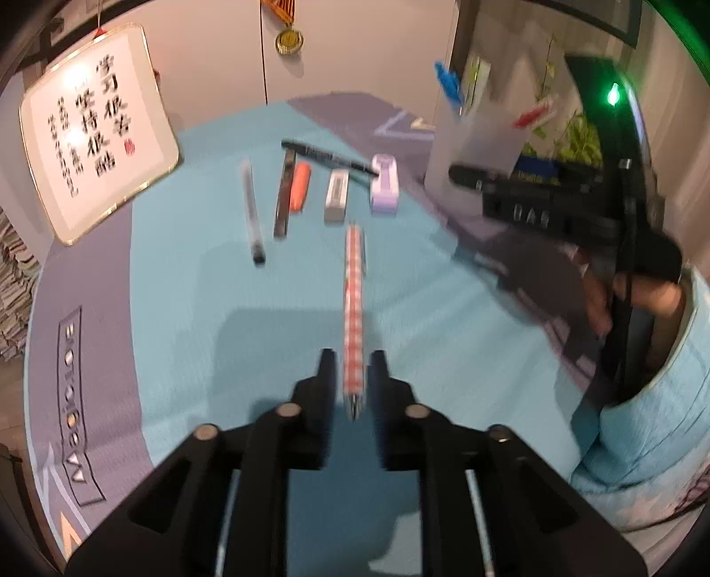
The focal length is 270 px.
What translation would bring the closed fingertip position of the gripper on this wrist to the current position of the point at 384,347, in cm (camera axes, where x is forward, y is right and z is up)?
(1.9, 1.6, 0.3)

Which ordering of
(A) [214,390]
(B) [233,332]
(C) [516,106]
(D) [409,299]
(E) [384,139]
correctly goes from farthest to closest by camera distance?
(C) [516,106]
(E) [384,139]
(D) [409,299]
(B) [233,332]
(A) [214,390]

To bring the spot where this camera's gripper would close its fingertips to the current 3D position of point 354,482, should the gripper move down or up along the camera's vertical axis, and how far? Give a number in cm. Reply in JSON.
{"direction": "down", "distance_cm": 5.8}

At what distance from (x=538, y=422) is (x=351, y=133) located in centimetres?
34.5

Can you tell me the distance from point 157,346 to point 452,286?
19.9 centimetres

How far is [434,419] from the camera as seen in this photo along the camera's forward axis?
0.239ft

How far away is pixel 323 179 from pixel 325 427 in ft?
0.72

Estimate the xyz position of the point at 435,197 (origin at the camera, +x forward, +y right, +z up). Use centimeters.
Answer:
(22.4, 7.0, 8.2)

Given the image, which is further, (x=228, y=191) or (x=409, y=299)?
(x=228, y=191)

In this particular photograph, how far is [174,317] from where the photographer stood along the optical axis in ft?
0.49

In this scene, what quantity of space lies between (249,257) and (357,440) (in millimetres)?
138

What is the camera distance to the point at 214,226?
0.20m

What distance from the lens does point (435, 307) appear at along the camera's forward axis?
16.6 centimetres

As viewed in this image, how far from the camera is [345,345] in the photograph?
13.2 centimetres

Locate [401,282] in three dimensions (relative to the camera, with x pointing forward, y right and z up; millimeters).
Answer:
(176, 29, 5)

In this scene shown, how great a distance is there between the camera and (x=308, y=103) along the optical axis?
0.37 metres

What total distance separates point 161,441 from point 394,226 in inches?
8.57

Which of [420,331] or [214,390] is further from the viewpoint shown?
[420,331]

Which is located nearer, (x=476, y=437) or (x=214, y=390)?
(x=476, y=437)

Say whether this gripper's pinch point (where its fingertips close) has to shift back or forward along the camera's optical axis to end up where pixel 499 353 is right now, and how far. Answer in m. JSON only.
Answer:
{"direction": "forward", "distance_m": 0.019}

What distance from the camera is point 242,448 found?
65 millimetres

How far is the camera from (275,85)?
1.557 ft

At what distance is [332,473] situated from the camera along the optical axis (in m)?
0.11

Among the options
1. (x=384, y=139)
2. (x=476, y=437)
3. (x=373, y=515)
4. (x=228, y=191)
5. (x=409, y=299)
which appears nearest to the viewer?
(x=476, y=437)

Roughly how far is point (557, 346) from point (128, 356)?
296mm

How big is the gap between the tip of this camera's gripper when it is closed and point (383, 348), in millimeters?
24

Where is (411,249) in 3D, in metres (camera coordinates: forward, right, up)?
(0.194, 0.040, 0.030)
